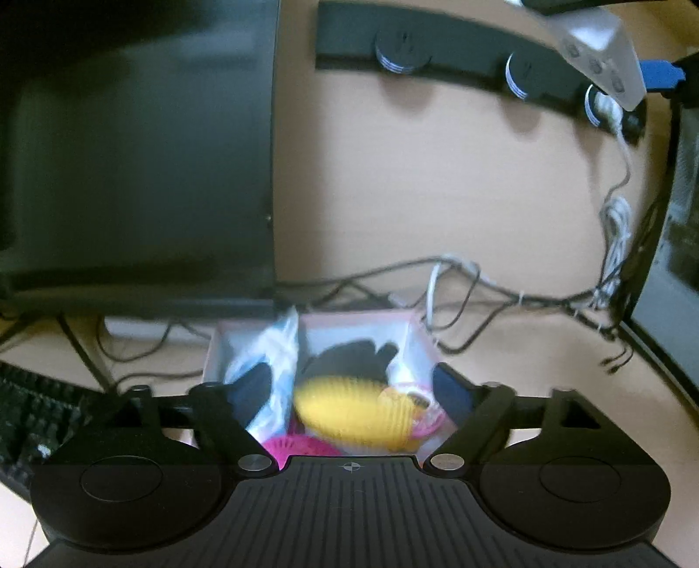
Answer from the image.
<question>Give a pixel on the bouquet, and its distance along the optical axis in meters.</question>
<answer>I don't see any bouquet in this image.</answer>
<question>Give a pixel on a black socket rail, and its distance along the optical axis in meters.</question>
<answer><459, 48>, 0.271 metres</answer>
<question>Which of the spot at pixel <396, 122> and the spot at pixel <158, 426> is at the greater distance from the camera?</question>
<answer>The spot at pixel <396, 122></answer>
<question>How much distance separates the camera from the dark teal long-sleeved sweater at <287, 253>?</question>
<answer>The camera can't see the dark teal long-sleeved sweater from here.</answer>
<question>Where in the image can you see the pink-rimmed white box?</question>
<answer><350, 317></answer>
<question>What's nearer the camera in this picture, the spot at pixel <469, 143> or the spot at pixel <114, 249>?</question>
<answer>The spot at pixel <114, 249></answer>
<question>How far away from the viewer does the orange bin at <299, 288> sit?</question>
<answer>I don't see any orange bin in this image.</answer>
